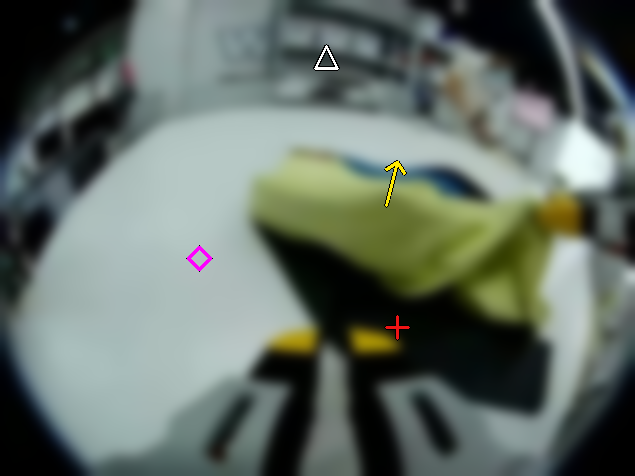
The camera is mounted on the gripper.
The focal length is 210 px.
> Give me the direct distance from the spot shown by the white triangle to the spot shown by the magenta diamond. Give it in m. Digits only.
2.829
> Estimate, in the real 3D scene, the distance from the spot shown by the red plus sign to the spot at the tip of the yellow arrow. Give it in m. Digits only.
0.331
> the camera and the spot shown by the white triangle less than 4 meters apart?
Yes
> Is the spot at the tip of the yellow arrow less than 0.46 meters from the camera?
Yes
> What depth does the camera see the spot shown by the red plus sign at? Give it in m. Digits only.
0.128
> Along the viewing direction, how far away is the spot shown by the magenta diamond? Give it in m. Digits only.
0.152
